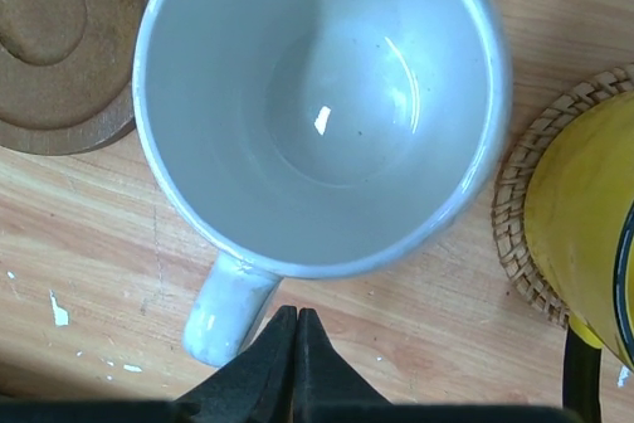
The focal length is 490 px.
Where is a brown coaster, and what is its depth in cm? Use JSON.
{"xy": [34, 33], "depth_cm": 19.0}
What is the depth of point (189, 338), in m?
0.132
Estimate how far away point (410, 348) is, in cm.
21.3
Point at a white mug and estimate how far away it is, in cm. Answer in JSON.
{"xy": [322, 108], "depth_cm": 18.3}
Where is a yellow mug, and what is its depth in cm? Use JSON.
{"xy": [599, 209], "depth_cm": 11.6}
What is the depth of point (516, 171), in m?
0.186
